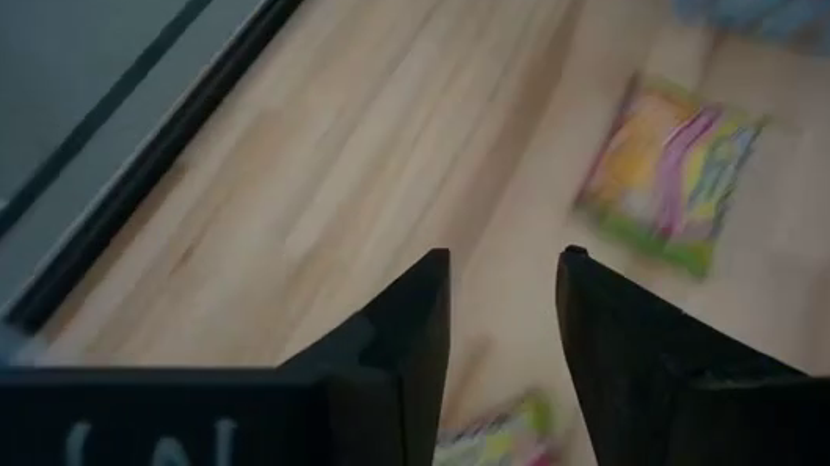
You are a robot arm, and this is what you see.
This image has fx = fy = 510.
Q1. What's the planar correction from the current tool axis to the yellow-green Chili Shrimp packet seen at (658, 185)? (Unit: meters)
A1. right by 0.131 m, down by 0.070 m

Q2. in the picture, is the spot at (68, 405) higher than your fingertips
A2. no

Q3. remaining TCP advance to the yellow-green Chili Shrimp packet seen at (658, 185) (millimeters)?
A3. 255 mm

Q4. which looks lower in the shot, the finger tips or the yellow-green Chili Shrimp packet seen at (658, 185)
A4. the finger tips

